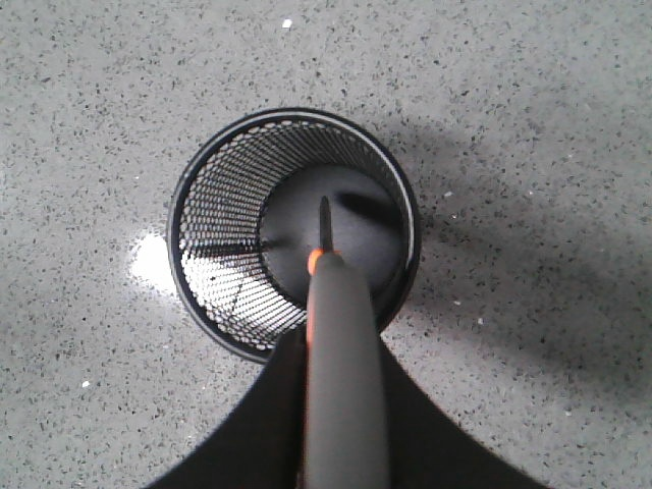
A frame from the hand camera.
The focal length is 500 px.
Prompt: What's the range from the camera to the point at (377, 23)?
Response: 269 mm

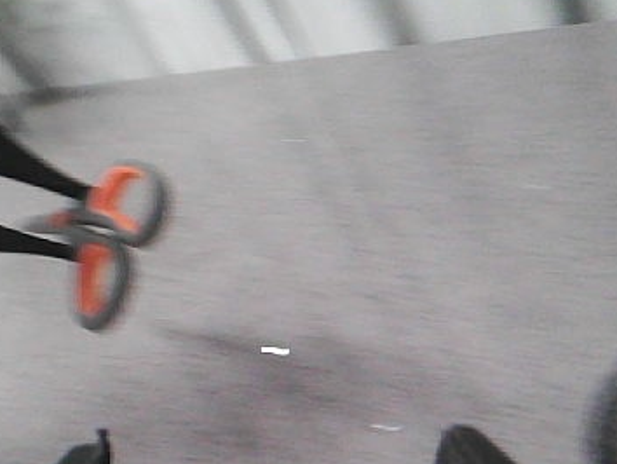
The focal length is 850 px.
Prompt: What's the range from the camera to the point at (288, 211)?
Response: 641 mm

